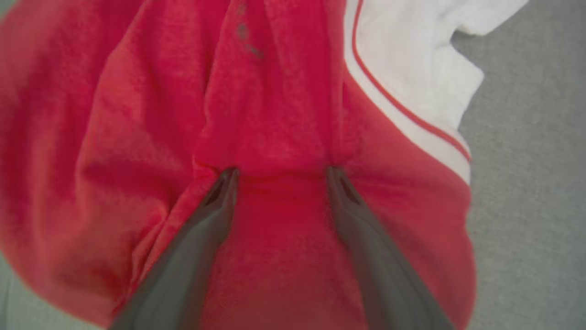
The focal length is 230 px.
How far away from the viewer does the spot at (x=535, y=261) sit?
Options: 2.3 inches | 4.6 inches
4.6 inches
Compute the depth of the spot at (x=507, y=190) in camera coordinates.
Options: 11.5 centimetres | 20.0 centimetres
11.5 centimetres
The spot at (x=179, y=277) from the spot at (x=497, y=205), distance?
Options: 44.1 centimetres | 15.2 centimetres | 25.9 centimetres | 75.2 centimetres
15.2 centimetres
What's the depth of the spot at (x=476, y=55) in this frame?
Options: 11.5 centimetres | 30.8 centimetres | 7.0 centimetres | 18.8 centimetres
11.5 centimetres
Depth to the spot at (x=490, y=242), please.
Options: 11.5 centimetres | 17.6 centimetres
11.5 centimetres
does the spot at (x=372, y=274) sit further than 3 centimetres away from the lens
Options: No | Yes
Yes
